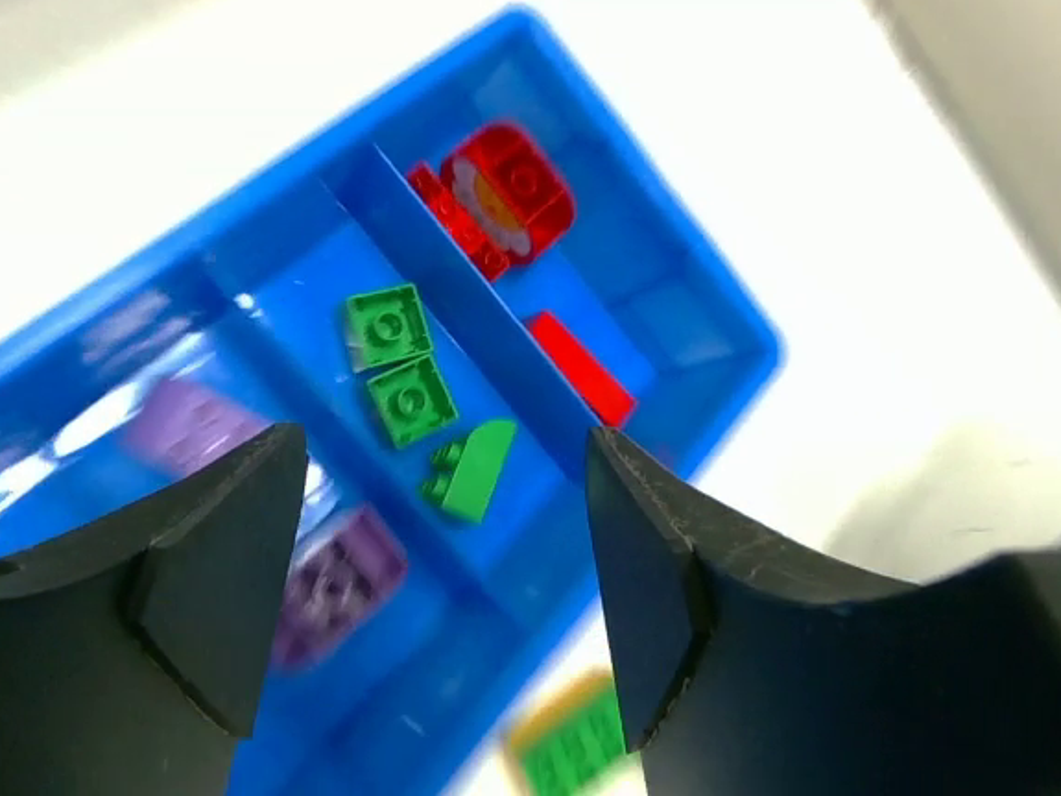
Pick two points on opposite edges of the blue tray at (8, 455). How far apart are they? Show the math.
Physical size ~ 19.2 cm
Opposite edges: (172, 233), (510, 699)
Size in pixels = sqrt((510 - 172)**2 + (699 - 233)**2) = 576 px
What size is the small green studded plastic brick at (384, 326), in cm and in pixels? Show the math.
Physical size ~ 3.5 cm
Opposite edges: (347, 335), (424, 318)
Size in pixels = sqrt((424 - 347)**2 + (335 - 318)**2) = 79 px
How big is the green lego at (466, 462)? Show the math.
Physical size ~ 3.9 cm
Opposite edges: (448, 511), (481, 425)
Size in pixels = sqrt((481 - 448)**2 + (511 - 425)**2) = 92 px
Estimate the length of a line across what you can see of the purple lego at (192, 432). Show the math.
Physical size ~ 3.4 cm
Opposite edges: (170, 473), (215, 394)
Size in pixels = sqrt((215 - 170)**2 + (473 - 394)**2) = 91 px
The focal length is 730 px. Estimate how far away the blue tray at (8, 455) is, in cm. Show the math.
Depth = focal length * physical size / size in pixels = 730 * 19.2 / 576 = 24.3 cm
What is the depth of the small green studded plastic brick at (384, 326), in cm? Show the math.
Depth = focal length * physical size / size in pixels = 730 * 3.5 / 79 = 32.3 cm
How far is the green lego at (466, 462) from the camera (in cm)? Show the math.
Depth = focal length * physical size / size in pixels = 730 * 3.9 / 92 = 30.9 cm
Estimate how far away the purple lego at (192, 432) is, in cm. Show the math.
Depth = focal length * physical size / size in pixels = 730 * 3.4 / 91 = 27.3 cm
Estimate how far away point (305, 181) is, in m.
0.260
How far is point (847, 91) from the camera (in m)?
0.518
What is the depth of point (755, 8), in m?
0.494
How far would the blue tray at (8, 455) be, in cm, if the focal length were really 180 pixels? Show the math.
Depth = focal length * physical size / size in pixels = 180 * 19.2 / 576 = 6.0 cm
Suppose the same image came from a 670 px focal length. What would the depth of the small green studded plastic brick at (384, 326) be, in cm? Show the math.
Depth = focal length * physical size / size in pixels = 670 * 3.5 / 79 = 29.7 cm
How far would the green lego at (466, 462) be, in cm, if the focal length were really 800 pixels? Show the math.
Depth = focal length * physical size / size in pixels = 800 * 3.9 / 92 = 33.9 cm
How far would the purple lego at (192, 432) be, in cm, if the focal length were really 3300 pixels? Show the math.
Depth = focal length * physical size / size in pixels = 3300 * 3.4 / 91 = 123.3 cm
